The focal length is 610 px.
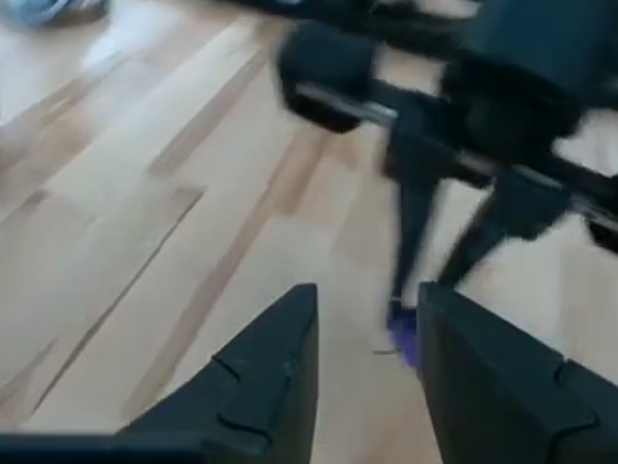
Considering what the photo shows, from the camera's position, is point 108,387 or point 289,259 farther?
point 289,259

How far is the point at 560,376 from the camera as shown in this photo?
0.234 feet

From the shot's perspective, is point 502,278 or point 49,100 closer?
point 502,278

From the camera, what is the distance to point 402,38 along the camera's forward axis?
0.573 metres

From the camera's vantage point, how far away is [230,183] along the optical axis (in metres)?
0.391

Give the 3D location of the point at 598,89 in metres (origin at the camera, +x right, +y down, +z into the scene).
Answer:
(0.092, -0.045, 0.190)

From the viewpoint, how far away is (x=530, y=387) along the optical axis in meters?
0.069

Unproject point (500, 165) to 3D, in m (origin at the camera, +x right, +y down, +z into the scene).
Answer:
(0.075, -0.027, 0.239)

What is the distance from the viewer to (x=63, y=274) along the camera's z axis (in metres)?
0.317

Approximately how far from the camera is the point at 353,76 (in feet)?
0.803

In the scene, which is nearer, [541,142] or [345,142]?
[541,142]

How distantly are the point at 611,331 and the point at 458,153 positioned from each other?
0.563 feet

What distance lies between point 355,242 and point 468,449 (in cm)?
28.5

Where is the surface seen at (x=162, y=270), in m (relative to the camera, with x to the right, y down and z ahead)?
(-0.078, 0.020, 0.329)

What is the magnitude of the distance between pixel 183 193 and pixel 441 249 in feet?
0.526

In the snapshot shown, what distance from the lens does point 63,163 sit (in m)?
0.383

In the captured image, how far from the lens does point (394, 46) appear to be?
57.8cm

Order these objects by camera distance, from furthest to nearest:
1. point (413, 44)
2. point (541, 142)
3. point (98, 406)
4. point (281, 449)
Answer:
point (413, 44) > point (98, 406) > point (541, 142) > point (281, 449)

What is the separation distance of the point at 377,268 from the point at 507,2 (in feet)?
0.622

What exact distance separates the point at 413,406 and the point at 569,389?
9.06 inches

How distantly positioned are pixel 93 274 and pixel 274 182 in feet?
0.432

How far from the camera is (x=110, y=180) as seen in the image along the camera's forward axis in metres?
0.377

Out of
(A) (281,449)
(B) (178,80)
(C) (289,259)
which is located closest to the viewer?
(A) (281,449)
